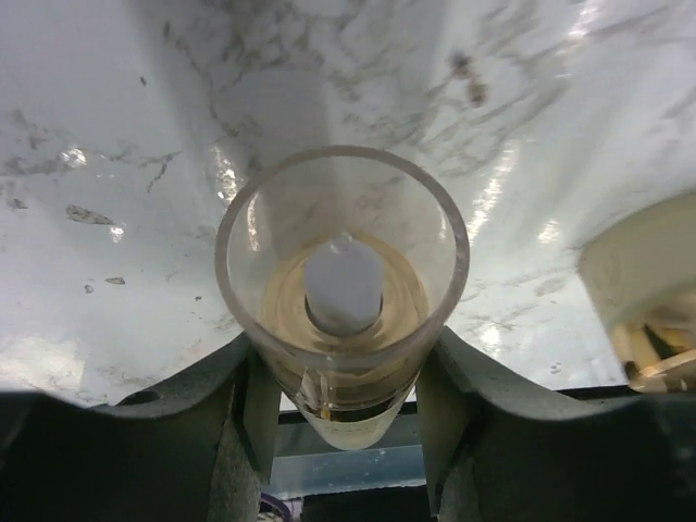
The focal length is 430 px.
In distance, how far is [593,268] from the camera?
14.6 centimetres

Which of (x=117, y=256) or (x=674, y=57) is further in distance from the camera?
(x=117, y=256)

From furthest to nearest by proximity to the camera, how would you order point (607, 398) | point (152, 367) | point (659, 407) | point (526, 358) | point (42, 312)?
point (607, 398) → point (526, 358) → point (152, 367) → point (42, 312) → point (659, 407)

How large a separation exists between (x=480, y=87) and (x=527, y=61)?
1.0 cm

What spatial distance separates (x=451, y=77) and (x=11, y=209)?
0.113 m

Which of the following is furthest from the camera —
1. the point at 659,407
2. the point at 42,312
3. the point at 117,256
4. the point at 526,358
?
the point at 526,358

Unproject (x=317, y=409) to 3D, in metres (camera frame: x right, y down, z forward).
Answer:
(-0.009, 0.037, 0.108)

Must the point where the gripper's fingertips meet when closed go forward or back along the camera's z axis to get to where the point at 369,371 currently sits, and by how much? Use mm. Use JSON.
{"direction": "back", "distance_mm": 64}

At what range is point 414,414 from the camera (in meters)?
0.345

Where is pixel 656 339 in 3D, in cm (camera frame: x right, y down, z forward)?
(8.8, 2.3, 12.3)

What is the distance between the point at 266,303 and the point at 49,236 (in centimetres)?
7.4

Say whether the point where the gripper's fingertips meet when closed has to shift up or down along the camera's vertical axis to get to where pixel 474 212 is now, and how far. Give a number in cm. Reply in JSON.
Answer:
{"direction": "up", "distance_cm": 3.4}

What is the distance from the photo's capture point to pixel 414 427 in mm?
373

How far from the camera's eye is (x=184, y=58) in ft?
0.262

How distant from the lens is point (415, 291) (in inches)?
3.64

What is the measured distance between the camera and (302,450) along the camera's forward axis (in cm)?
40.7

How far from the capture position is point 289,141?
9.9cm

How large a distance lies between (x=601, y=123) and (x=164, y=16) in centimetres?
9.9

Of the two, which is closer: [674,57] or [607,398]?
[674,57]

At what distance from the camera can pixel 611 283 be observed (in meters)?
0.138

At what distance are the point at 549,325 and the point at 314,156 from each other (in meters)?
0.170

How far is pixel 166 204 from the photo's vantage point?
113 mm

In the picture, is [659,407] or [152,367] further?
[152,367]

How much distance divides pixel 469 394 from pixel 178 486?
0.049 m

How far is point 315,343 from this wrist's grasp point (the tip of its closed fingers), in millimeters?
61

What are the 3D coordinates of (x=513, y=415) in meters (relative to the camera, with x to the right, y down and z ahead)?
(0.021, 0.020, 0.056)

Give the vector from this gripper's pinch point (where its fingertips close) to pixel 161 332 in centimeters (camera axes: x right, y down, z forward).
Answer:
(-7.8, 1.0, 2.7)
